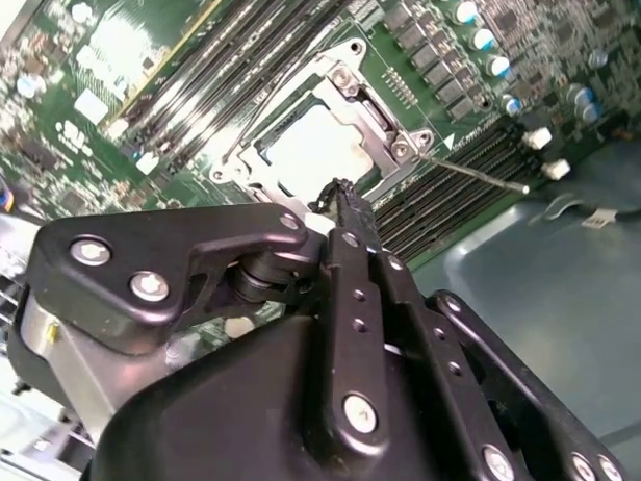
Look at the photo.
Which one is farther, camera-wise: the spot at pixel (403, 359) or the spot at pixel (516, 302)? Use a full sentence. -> In this photo, of the spot at pixel (403, 359) and the spot at pixel (516, 302), the more distant one is the spot at pixel (516, 302).
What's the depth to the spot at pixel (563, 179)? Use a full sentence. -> The photo places the spot at pixel (563, 179) at a depth of 21.9 centimeters.
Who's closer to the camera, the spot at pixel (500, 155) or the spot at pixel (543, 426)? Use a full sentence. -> Depth-wise, of the spot at pixel (500, 155) and the spot at pixel (543, 426), the nearer is the spot at pixel (543, 426).
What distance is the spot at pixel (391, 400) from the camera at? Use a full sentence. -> In camera coordinates, the spot at pixel (391, 400) has a depth of 7.9 centimeters.
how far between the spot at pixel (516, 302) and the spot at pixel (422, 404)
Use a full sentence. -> Between the spot at pixel (516, 302) and the spot at pixel (422, 404), the distance is 13.0 centimeters.
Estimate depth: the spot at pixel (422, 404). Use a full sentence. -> The distance from the camera to the spot at pixel (422, 404) is 8.0 centimeters.
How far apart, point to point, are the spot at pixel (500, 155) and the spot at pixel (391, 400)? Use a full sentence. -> From the spot at pixel (500, 155) to the spot at pixel (391, 400) it is 17.2 centimeters.
